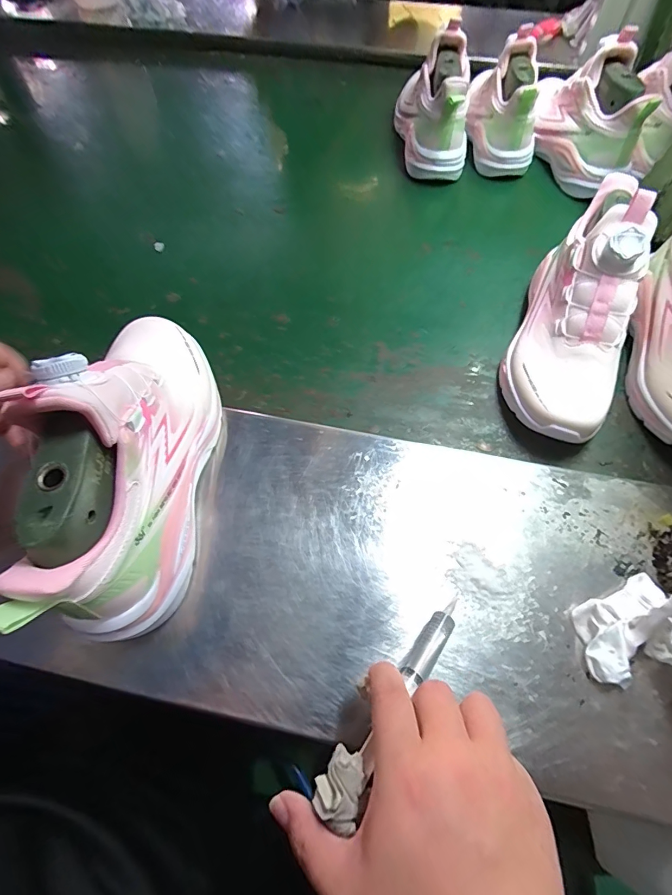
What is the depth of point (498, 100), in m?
0.576
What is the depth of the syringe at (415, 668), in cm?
25.3
